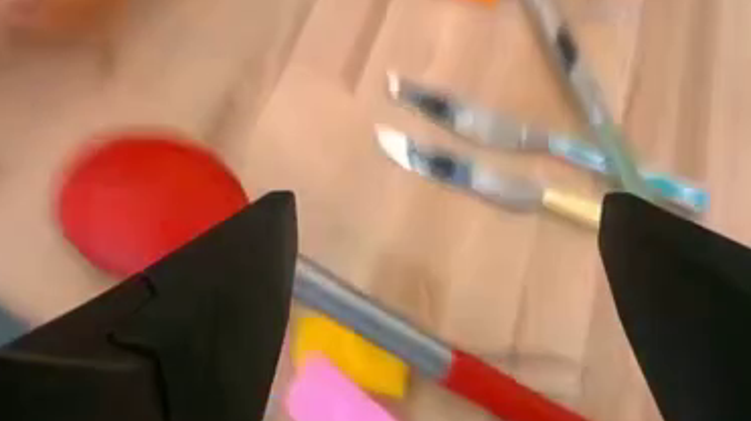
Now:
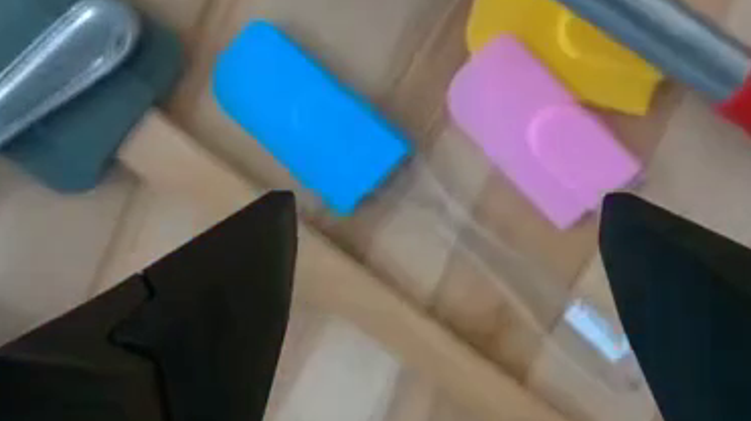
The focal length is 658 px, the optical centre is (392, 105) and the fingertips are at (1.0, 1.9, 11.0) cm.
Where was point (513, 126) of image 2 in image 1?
[327, 415]
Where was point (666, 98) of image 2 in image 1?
[413, 383]
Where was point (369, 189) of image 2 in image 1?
out of view
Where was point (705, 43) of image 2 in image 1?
[427, 345]
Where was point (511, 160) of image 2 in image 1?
out of view
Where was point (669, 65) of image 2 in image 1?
[409, 359]
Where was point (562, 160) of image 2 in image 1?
out of view
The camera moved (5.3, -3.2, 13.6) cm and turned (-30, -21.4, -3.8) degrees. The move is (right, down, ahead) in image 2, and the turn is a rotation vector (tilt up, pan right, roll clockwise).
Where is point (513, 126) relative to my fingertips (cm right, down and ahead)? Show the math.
Match in image 1: (327, 415)
Lens distortion: small
Corrected for the turn = (327, 415) rotated by (30, 21.4, 3.8) degrees = (570, 54)
Shift in y = 54 - 126 = -72 px
Pixels from centre = 54 - 105 = -51 px
Depth = (focal length × move down - pixels from centre × move ahead) / shift = (658 × (-3.2) - (-51) × 13.6) / (-72) = (-2105.6 - (-693.6)) / (-72) = -1412 / (-72) = 19.6 cm
Right of the camera = (x - centre x) × depth / focal length = (513 - 392) × 19.6 / 658 = 3.6 cm
Down from the camera = (y - centre y) × depth / focal length = (126 - 105) × 19.6 / 658 = 0.6 cm
Offset = (right, down, depth) - fingertips = (3.6, 0.6, 19.6) - (1.0, 1.9, 11.0) = (2.6, -1.3, 8.6) cm
If I closed now, would that point be between the fingertips? no
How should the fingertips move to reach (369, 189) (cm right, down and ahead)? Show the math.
Match in image 1: out of view, so can't triangulate
Depth ≈ 19.7 cm
Right of the camera = (x - centre x) × depth / focal length = (369 - 392) × 19.7 / 658 = -0.7 cm
Down from the camera = (y - centre y) × depth / focal length = (189 - 105) × 19.7 / 658 = 2.5 cm
Offset = (right, down, depth) - fingertips = (-0.7, 2.5, 19.7) - (1.0, 1.9, 11.0) = (-1.7, 0.6, 8.7) cm
If I closed now, would that point be between the fingertips? no
